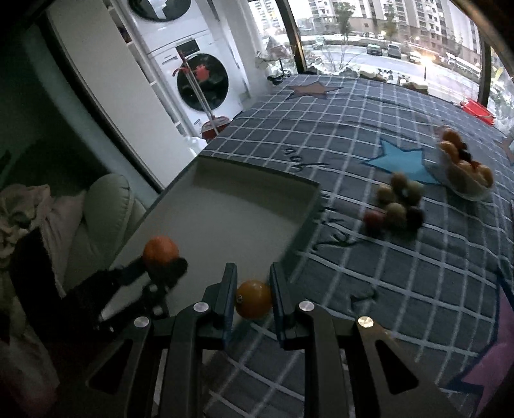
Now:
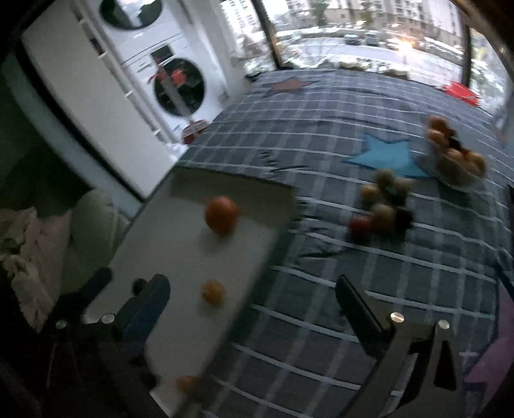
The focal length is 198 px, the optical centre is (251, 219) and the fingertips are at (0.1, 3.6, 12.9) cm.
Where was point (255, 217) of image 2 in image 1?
[279, 208]
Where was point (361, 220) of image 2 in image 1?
[375, 216]
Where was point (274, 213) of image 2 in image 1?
[298, 205]
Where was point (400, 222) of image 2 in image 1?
[411, 222]
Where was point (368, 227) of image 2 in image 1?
[381, 223]
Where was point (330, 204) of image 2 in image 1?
[347, 199]
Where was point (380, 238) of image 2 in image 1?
[391, 234]
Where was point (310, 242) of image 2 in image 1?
[328, 231]
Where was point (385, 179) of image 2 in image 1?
[399, 182]
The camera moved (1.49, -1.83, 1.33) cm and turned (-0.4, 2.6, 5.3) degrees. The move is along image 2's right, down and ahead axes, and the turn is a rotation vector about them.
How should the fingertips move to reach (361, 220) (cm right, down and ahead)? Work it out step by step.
Match in image 1: (375, 216)
Lens distortion: too large to triangulate
Estimated depth: about 16.8 cm
Right of the camera: about 10.5 cm
Down from the camera: about 0.1 cm
From the fingertips = (right, down, depth) - fingertips = (10.5, 0.1, 16.8) - (0.1, 3.6, 12.9) = (10.4, -3.5, 3.9) cm
Between the fingers? no
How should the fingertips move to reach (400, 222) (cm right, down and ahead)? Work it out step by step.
Match in image 1: (411, 222)
Lens distortion: too large to triangulate
Estimated depth: about 15.5 cm
Right of the camera: about 14.7 cm
Down from the camera: about 0.3 cm
From the fingertips = (right, down, depth) - fingertips = (14.7, 0.3, 15.5) - (0.1, 3.6, 12.9) = (14.6, -3.3, 2.6) cm
Between the fingers? no
